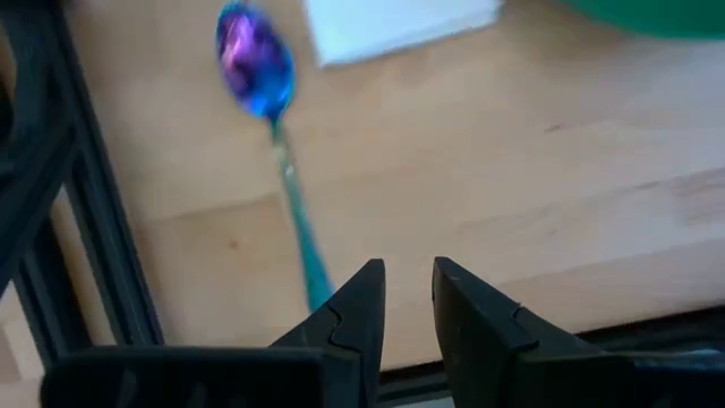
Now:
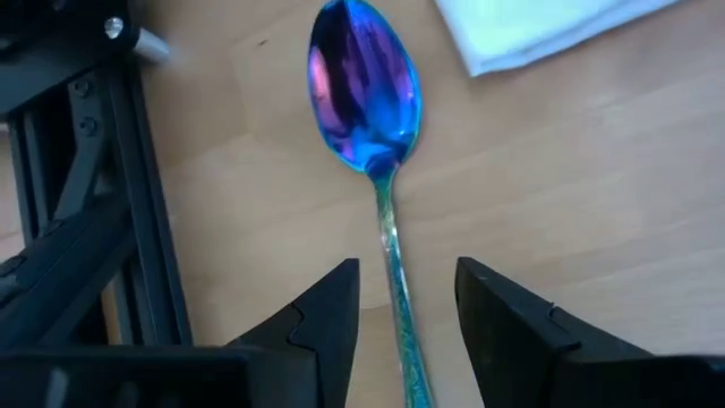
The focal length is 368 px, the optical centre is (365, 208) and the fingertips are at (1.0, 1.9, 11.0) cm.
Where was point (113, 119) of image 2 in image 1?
[46, 44]
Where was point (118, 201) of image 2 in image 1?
[64, 120]
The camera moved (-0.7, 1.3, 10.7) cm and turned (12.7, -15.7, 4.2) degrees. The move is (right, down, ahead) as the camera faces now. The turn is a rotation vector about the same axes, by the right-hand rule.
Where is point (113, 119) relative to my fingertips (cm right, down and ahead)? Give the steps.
Match in image 1: (46, 44)
Lens distortion: small
Without the rotation = (46, 44) rotated by (-12.7, 15.7, -4.2) degrees = (198, 168)
Parallax in x = 198 - 113 = 85 px
Pixels from centre = 198 - 365 = -167 px
Depth = (focal length * move right - pixels from centre * move ahead) / parallax = (368 * (-0.7) - (-167) * 10.7) / 85 = (-257.6 - (-1786.9)) / 85 = 1529.3 / 85 = 18.0 cm
Right of the camera: about -12.5 cm
Down from the camera: about -4.4 cm
From the fingertips = (right, down, depth) - fingertips = (-12.5, -4.4, 18.0) - (1.0, 1.9, 11.0) = (-13.5, -6.3, 7.0) cm
Between the fingers? no
